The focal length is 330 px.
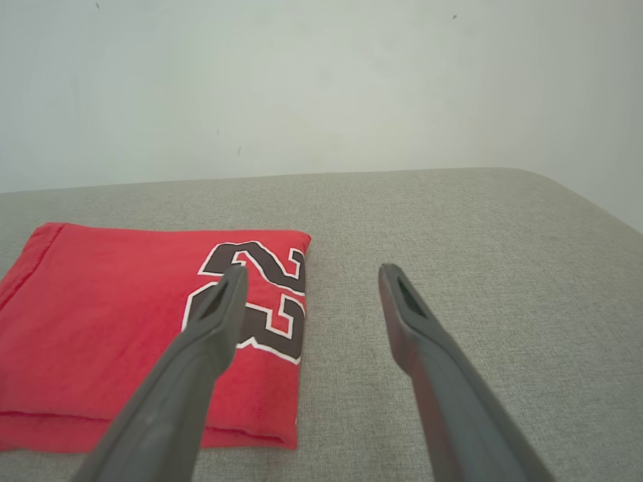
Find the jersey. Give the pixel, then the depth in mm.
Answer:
(96,300), 200 mm

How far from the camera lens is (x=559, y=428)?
0.16m

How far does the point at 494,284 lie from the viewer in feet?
0.81

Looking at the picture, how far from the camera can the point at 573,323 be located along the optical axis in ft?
0.70

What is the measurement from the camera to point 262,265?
0.727ft

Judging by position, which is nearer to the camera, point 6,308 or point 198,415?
point 198,415

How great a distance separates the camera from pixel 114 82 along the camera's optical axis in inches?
22.71

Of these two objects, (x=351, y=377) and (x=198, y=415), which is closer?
(x=198, y=415)

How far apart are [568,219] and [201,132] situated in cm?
58.3

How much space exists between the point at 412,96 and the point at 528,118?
221 millimetres

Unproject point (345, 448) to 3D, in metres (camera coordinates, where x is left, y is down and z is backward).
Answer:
(-0.012, 0.106, -0.159)

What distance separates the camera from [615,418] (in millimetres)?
163

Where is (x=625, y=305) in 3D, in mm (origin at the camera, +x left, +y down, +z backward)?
(-222, 47, -227)

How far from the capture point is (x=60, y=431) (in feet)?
0.52

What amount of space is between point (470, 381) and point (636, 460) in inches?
6.79

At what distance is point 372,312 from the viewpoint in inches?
8.85

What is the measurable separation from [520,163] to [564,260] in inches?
17.74

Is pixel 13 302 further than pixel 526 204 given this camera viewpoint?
No
